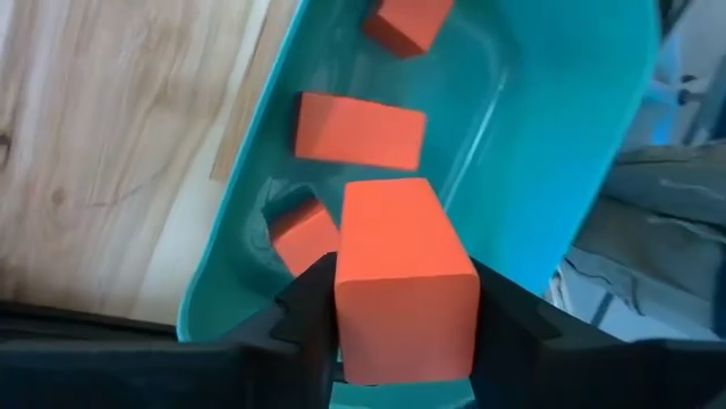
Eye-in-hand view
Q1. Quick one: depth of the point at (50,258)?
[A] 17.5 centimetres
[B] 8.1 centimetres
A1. A

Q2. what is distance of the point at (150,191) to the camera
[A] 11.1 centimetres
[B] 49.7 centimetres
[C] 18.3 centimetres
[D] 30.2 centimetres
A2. C

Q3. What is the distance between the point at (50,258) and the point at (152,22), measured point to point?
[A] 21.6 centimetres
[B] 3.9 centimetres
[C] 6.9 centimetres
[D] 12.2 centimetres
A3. D

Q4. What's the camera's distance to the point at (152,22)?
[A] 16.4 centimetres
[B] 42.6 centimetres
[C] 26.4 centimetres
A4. A

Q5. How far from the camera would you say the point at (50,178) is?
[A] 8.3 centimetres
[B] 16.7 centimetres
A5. B

